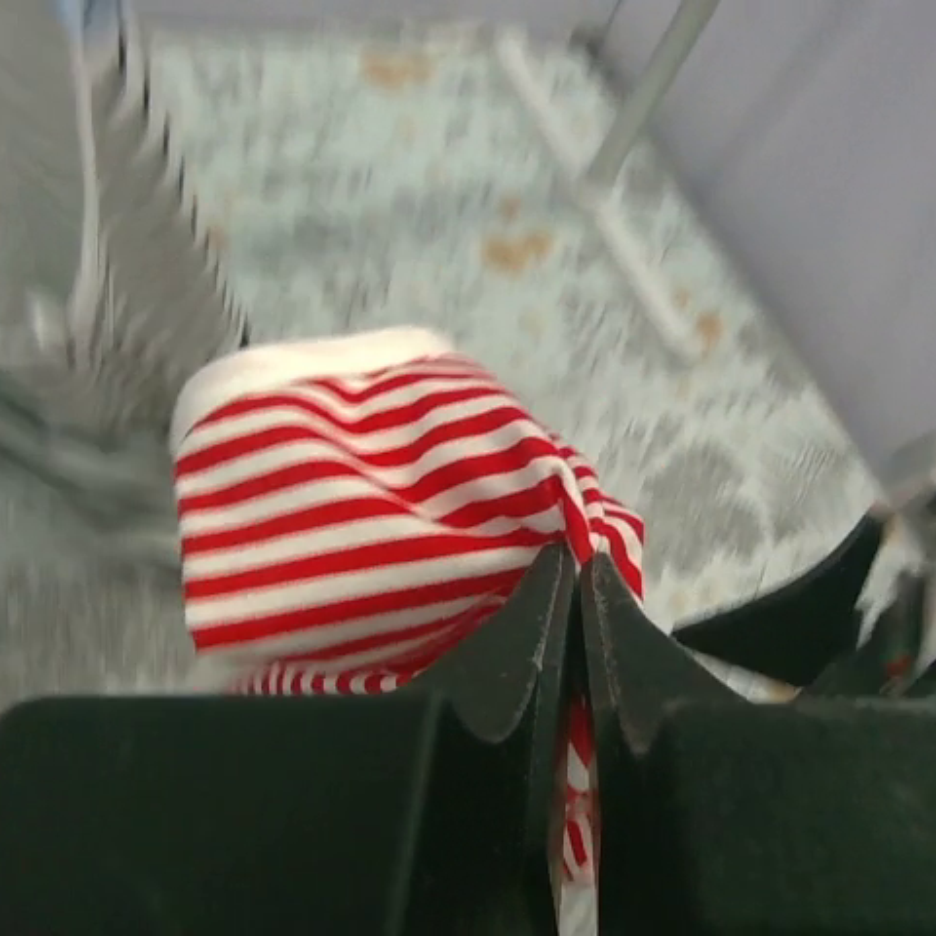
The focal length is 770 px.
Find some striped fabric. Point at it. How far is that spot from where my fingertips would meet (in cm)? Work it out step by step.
Where the fingertips would meet: at (576, 567), depth ≈ 14.9 cm
Striped fabric: at (367, 507), depth ≈ 14.5 cm
Ahead = object depth − fingertip depth = 14.5 − 14.9 = -0.4 cm
Right of the fingertips ≈ -3.9 cm
Down from the fingertips ≈ -1.2 cm
Straight-line distance = √(ahead² + right² + down²) = √((-0.4)² + (-3.9)² + (-1.2)²) = 4.1 cm
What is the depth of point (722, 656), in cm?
38.2
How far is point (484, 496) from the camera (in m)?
0.147
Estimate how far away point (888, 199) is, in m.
0.678
